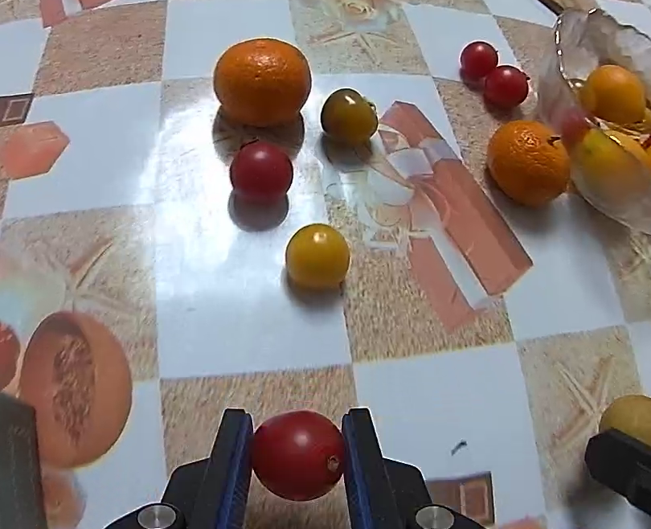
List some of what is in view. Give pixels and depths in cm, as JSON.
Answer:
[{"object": "red cherry tomato", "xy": [297, 455], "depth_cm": 10.5}, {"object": "table", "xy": [149, 198], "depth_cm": 17.7}]

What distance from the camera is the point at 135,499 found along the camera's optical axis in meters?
0.133

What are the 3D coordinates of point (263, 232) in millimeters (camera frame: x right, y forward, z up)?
(-22, 179, 12)

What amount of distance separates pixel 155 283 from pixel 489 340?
12.1 centimetres

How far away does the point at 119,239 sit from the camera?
168 mm

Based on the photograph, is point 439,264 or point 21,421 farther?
point 439,264

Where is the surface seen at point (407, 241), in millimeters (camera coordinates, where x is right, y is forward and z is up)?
(31, 187, 9)

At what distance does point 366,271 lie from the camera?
0.179 metres

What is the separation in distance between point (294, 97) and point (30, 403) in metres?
0.146

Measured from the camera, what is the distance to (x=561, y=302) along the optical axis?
18.7 cm

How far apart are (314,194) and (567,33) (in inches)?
6.09

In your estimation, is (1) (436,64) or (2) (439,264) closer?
(2) (439,264)

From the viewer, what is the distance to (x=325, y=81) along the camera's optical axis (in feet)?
0.709

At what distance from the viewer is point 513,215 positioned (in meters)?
0.201

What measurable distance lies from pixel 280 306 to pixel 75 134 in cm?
11.5

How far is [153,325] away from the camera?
0.157 metres

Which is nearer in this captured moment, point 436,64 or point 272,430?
point 272,430

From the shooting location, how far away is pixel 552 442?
0.162 meters
